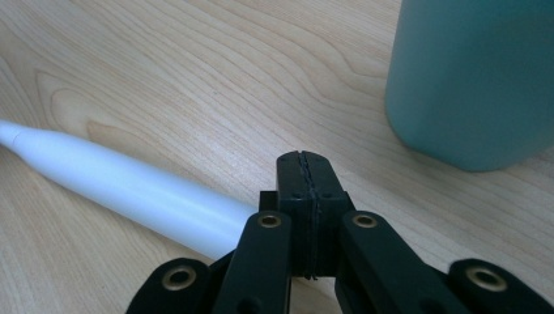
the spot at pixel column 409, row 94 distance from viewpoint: 11.3 cm
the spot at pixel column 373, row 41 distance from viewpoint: 17.3 cm
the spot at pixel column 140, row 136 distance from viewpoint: 15.7 cm
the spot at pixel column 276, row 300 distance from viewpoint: 4.8 cm
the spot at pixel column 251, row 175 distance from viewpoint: 13.8 cm
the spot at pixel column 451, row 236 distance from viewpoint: 11.5 cm
